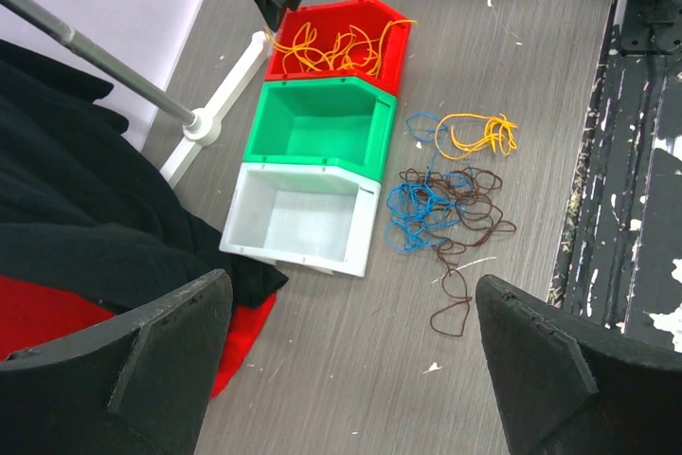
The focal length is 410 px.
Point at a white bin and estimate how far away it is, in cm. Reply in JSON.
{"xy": [301, 215], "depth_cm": 57.8}
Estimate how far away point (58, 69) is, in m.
0.549
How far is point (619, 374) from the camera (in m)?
0.067
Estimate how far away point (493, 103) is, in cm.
52.1
